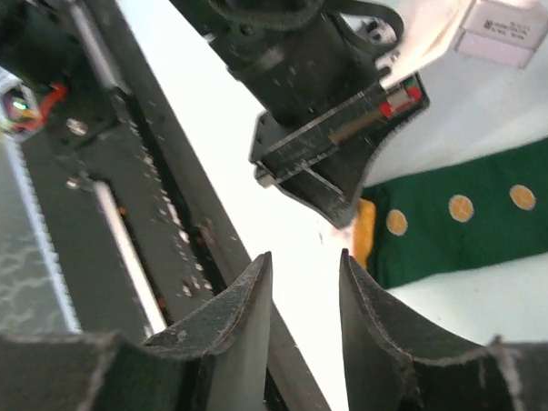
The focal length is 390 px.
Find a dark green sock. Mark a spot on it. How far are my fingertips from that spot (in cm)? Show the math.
Where the fingertips would meet: pixel (305, 263), depth ≈ 14.9 cm
Dark green sock: pixel (543, 197), depth ≈ 27.4 cm
Forward = object depth - fingertip depth = 27.4 - 14.9 = 12.5 cm
Right of the fingertips ≈ 16.6 cm
Down from the fingertips ≈ -3.1 cm
Total distance = √(forward² + right² + down²) = √(12.5² + 16.6² + (-3.1)²) = 21.0 cm
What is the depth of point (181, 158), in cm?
35.4
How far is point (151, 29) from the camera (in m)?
0.39
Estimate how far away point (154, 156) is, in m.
0.36
